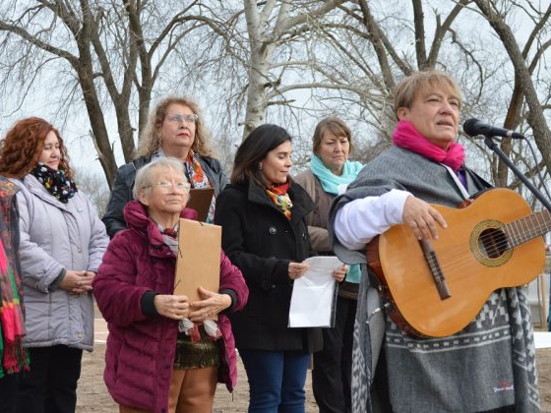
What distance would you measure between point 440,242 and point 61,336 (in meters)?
2.16

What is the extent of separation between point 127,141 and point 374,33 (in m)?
5.58

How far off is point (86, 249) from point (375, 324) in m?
2.12

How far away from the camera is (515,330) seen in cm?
342

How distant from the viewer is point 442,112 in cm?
351

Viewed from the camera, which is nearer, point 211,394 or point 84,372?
point 211,394

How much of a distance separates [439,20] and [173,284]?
18167 millimetres

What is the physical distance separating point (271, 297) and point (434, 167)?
1525mm

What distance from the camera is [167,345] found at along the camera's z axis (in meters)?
3.85

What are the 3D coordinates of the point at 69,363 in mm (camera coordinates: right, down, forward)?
(-1120, 853, 4688)

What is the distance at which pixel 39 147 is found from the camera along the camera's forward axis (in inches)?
191

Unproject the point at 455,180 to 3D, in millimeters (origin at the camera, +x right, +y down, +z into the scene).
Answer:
(723, -105, 3530)

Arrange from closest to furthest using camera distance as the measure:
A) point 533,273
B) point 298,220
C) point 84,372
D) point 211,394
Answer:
point 533,273 < point 211,394 < point 298,220 < point 84,372

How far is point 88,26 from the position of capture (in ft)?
44.8

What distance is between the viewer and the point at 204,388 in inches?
160

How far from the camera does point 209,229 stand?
3.92 m

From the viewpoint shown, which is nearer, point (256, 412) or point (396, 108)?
point (396, 108)

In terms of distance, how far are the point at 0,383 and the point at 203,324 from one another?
0.98m

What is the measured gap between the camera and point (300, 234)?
4.90m

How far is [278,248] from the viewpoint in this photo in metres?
4.78

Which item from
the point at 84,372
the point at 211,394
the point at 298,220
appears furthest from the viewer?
the point at 84,372

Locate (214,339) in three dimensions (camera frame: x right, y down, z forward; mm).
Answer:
(-284, 626, 4075)

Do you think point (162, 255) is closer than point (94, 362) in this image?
Yes
